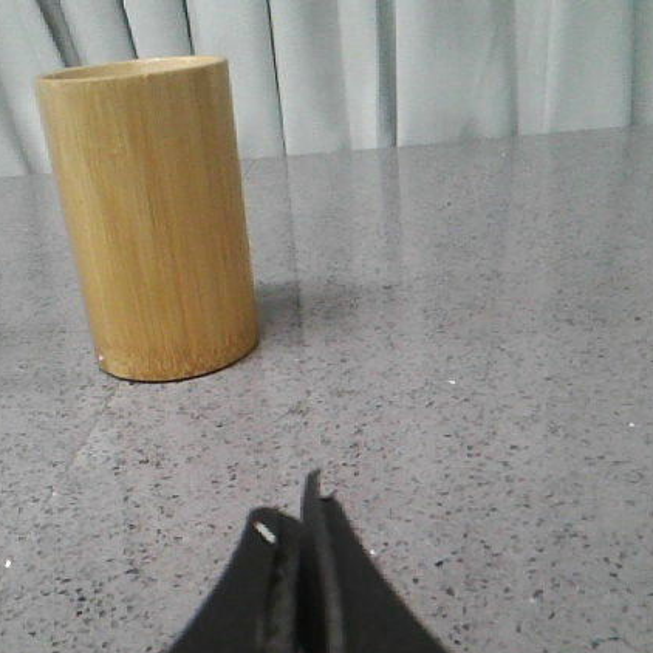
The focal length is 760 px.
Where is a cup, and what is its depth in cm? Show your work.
Location: (141, 135)
Opposite edges: (69, 230), (243, 209)
Size in pixels = √((243 - 69)² + (230 - 209)²) = 175 px
Actual size ≈ 7.5 cm
Distance from the camera = focal length × actual size / size in pixels = 760 × 7.5 / 175 = 32.6 cm
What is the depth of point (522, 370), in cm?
32.2
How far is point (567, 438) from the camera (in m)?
0.274
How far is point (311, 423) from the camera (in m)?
0.301
